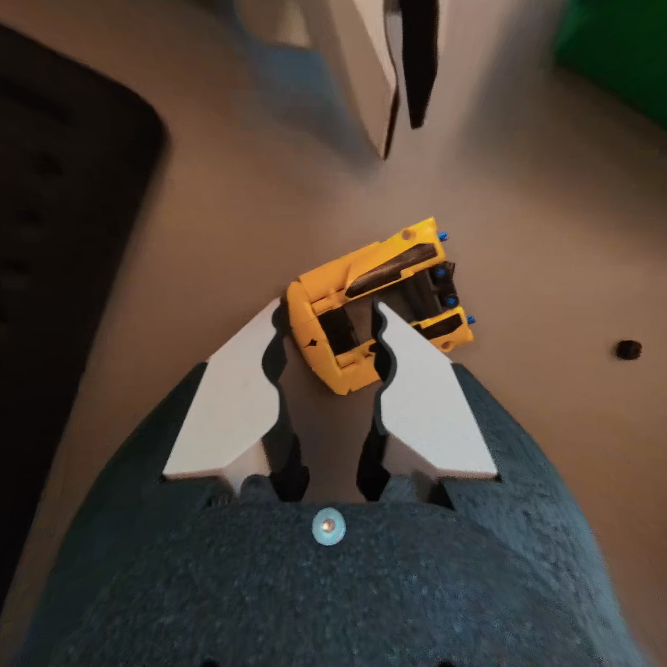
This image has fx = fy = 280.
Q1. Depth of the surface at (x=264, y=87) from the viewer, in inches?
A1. 5.5 inches

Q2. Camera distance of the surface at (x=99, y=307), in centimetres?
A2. 13.5 centimetres

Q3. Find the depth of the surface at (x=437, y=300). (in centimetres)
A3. 14.5 centimetres

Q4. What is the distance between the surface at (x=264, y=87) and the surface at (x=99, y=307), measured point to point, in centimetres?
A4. 13.6 centimetres

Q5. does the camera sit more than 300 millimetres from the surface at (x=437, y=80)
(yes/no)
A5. no

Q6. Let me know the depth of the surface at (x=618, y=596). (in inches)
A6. 8.6 inches

